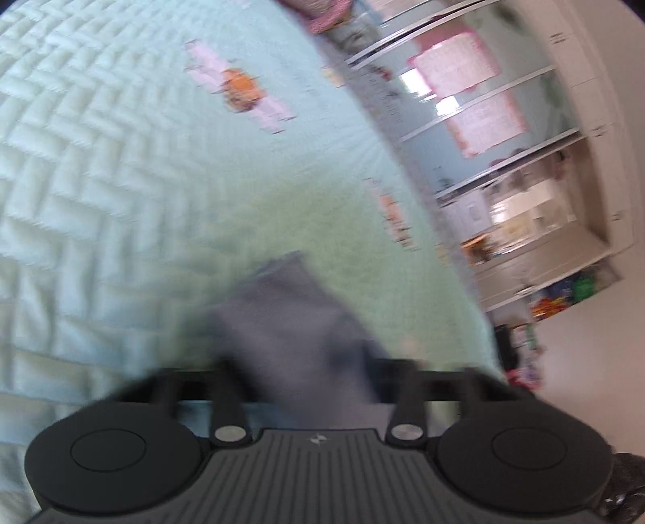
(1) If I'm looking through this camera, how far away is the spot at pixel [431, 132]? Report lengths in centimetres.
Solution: 206.5 cm or so.
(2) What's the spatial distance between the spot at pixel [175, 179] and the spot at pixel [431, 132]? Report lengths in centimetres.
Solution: Roughly 239.6 cm in a straight line.
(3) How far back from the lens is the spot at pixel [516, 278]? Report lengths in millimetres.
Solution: Maybe 2557 mm.
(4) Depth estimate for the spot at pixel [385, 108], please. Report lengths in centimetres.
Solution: Roughly 205.6 cm from the viewpoint.
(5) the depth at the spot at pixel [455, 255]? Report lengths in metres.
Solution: Maybe 1.143 m.
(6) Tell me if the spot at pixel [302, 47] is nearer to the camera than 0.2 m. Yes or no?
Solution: no
